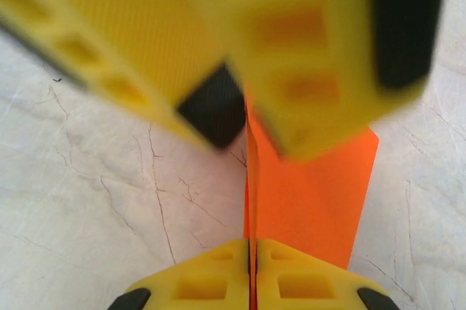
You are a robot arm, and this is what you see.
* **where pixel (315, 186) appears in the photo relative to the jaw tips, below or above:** Above.
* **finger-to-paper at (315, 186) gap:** 5.9cm.
